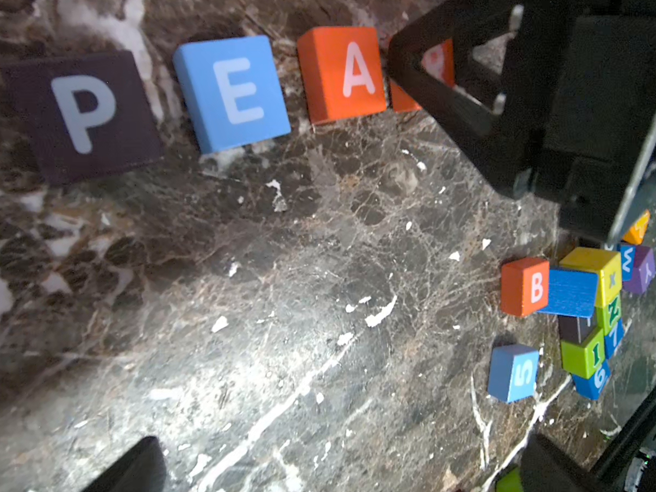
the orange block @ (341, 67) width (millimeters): 32
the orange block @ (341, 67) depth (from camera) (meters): 0.14
